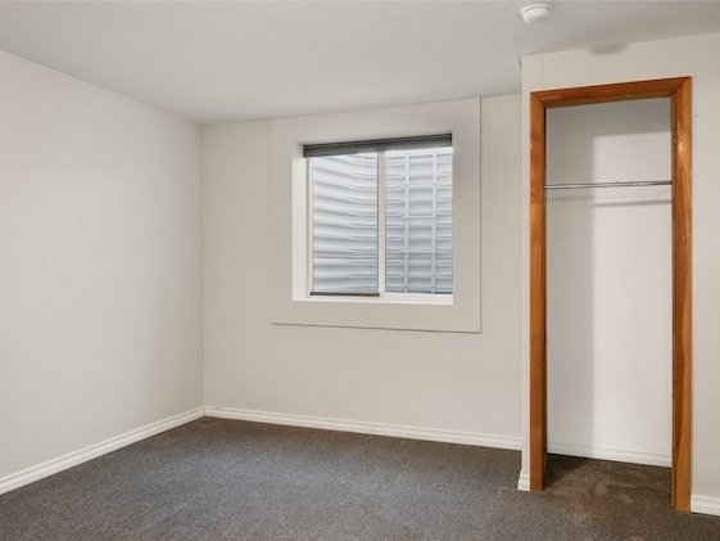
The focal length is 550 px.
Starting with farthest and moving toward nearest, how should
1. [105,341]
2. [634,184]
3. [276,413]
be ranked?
[276,413] → [105,341] → [634,184]

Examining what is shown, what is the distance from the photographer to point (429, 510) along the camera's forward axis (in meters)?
2.60

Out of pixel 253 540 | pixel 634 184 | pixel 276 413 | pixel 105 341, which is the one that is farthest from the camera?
pixel 276 413

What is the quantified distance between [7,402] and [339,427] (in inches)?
78.8

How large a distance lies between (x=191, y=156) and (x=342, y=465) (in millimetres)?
2517

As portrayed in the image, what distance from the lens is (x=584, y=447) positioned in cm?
328

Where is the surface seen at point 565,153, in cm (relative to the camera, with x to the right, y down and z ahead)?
(124, -70, 328)

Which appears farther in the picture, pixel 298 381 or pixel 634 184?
pixel 298 381

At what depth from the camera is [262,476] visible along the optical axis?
3070mm

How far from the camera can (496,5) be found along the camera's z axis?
229cm

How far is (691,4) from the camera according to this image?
7.29ft

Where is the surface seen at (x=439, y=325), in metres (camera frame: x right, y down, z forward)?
(0.53, 0.36, 3.63)

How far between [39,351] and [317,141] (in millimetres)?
2220

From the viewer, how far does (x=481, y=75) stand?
313cm

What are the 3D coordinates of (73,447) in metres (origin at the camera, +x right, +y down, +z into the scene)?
(-1.66, 1.03, 3.26)

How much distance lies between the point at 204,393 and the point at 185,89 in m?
2.29

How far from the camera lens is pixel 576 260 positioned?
3277 mm

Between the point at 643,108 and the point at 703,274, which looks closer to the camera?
the point at 703,274

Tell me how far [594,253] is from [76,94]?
3.18m

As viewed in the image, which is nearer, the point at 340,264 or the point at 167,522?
the point at 167,522

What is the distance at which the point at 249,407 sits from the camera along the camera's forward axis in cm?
422

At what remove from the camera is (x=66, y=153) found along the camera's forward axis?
321 centimetres

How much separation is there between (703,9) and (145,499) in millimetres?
3385
